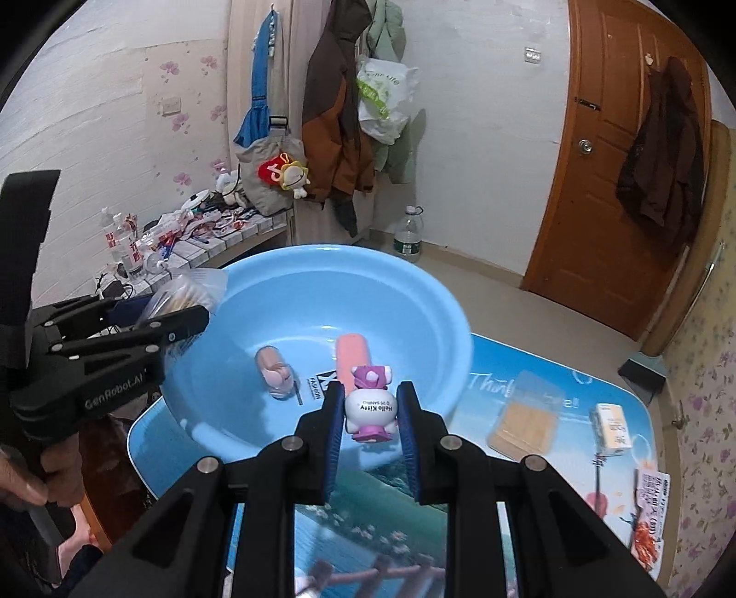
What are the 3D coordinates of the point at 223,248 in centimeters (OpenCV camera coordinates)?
(-48.9, -22.8, 84.4)

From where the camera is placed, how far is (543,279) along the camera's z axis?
135.8 cm

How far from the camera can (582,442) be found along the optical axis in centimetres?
22.0

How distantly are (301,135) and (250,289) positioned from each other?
0.866m

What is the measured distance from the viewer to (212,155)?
0.998m

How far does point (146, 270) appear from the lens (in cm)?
66.1

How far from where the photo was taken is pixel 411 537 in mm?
163

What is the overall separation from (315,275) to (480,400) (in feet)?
0.755

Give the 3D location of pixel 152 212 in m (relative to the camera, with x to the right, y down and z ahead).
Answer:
(-0.906, -0.435, 0.867)

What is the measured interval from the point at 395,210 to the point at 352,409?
1671mm

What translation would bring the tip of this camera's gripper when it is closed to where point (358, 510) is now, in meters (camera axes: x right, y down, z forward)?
(-0.009, 0.116, 0.052)

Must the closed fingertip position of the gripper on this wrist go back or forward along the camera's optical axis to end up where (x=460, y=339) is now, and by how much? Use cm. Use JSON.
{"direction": "forward", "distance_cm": 7.4}

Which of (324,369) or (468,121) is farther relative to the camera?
(468,121)

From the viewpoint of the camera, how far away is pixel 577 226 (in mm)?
1095

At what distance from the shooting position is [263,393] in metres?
0.263

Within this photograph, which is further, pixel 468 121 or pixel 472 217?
pixel 472 217

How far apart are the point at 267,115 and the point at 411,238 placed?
102.4cm

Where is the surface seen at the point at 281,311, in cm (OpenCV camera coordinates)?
(-10.2, -0.5, 31.7)

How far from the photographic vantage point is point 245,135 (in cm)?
83.3

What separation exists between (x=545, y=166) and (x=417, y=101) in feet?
2.448

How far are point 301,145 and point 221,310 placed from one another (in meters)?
0.876

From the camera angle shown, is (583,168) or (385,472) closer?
(385,472)

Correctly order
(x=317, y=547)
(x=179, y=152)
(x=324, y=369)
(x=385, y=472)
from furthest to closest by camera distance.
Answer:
1. (x=179, y=152)
2. (x=324, y=369)
3. (x=385, y=472)
4. (x=317, y=547)

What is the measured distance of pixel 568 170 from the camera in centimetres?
97.6

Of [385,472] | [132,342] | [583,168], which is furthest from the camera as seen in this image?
[583,168]

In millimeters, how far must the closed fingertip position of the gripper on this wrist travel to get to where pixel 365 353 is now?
149

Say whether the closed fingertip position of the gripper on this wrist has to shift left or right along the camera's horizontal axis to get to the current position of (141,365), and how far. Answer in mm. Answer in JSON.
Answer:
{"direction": "left", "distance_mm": 99}
